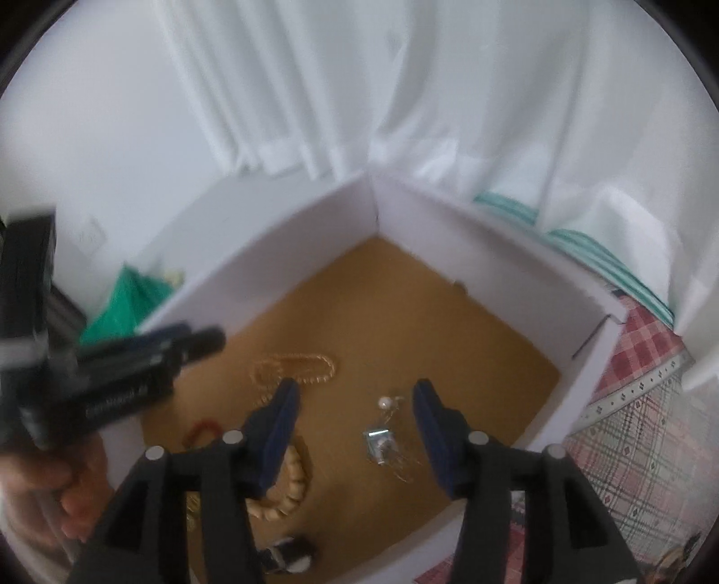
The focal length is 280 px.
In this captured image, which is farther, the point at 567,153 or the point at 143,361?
the point at 567,153

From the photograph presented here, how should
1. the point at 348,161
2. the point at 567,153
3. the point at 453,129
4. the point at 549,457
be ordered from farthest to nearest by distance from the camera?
the point at 348,161 → the point at 453,129 → the point at 567,153 → the point at 549,457

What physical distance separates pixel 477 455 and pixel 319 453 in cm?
18.6

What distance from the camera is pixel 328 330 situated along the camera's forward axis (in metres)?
0.293

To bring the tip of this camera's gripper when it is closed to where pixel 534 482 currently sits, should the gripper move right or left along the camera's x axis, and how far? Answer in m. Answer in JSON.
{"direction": "right", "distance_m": 0.056}

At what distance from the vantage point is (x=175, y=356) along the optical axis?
12.0 cm

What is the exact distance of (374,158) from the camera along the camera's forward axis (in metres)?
0.352

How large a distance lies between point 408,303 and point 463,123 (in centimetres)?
23.4

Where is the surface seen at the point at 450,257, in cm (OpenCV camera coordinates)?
(9.9, -5.3, 26.8)

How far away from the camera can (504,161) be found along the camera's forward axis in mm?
278

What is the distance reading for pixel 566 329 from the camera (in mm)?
175

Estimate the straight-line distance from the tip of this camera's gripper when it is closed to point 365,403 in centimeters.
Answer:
12.0

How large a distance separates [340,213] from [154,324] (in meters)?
0.244

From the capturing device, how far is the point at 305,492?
201 millimetres

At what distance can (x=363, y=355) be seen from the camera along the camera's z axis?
0.267 metres

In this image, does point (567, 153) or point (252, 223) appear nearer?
point (567, 153)

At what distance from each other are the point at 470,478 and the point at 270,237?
27.2 centimetres

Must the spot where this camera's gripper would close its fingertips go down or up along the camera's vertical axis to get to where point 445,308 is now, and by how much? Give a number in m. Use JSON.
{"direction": "up", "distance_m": 0.037}

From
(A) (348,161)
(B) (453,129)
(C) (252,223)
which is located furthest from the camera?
(C) (252,223)

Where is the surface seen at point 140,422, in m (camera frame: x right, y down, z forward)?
(-0.301, 0.159, 0.277)

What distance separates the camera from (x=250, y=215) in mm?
518

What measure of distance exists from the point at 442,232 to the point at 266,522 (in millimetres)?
325

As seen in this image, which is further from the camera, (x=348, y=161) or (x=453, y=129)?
(x=348, y=161)

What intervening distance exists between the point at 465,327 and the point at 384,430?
126 millimetres

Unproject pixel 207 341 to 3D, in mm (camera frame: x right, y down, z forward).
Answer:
(-86, 18, 145)

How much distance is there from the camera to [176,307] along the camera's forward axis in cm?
24.8

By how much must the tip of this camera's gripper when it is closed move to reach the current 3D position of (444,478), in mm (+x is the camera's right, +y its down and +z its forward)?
(27, 16, -58)
